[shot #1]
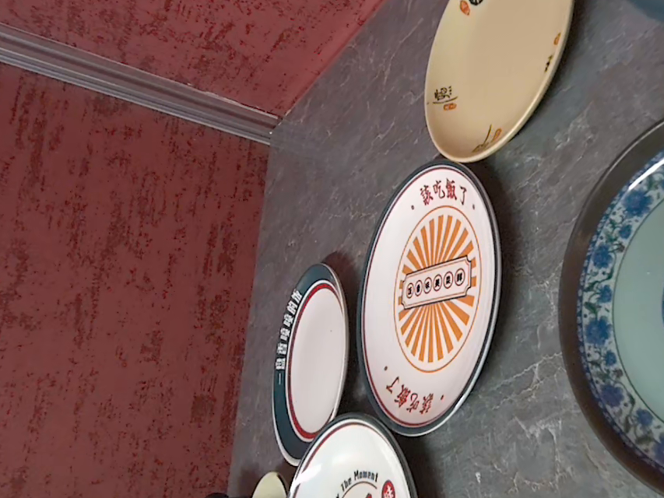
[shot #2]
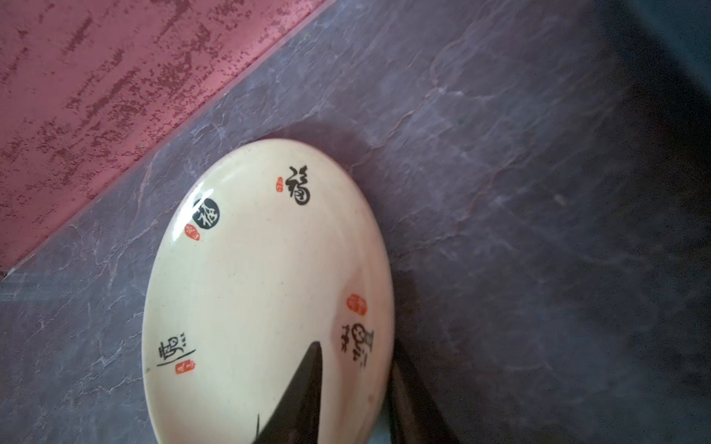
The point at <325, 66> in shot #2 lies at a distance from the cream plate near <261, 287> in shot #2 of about 0.124 m.
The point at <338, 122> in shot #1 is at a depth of 0.630 m.
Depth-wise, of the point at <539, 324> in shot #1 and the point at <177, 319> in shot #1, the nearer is the point at <539, 324> in shot #1.
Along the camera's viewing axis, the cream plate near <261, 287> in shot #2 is 0.128 m out.
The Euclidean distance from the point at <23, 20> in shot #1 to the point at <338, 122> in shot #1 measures 0.432 m.
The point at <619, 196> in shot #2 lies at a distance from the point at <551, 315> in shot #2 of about 0.041 m.
